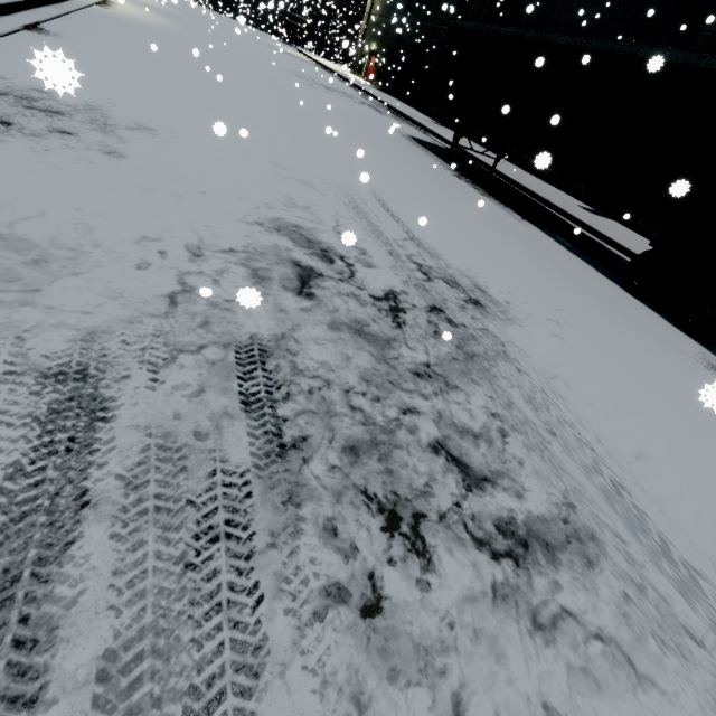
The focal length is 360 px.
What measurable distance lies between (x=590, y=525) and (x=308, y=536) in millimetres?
2008

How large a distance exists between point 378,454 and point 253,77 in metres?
16.4

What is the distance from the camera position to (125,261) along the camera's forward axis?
298 cm

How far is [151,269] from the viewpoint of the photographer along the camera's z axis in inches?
119

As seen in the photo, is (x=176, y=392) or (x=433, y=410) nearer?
(x=176, y=392)

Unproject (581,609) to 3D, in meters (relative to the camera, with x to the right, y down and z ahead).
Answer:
(1.26, 1.42, 2.03)

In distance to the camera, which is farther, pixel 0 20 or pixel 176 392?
pixel 0 20

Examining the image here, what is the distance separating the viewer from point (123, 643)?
4.36 feet

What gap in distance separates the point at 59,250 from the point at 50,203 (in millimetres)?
803

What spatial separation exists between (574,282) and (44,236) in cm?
794

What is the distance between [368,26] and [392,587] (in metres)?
47.2

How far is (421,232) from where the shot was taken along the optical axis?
6.21m

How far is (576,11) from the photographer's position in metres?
16.8

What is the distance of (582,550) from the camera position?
2316 millimetres

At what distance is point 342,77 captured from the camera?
95.2 ft

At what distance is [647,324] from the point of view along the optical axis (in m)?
6.49

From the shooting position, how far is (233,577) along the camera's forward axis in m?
1.60

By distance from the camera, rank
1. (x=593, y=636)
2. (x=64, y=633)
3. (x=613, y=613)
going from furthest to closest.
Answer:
(x=613, y=613) → (x=593, y=636) → (x=64, y=633)

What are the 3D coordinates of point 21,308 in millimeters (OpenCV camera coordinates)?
(-2162, -320, 2303)

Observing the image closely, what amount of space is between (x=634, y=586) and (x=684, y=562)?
65 centimetres

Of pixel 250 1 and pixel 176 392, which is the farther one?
pixel 250 1

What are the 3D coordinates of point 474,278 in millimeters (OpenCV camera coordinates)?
(1754, -1200, 5371)

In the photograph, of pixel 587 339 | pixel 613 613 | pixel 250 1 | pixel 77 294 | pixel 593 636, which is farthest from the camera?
pixel 250 1
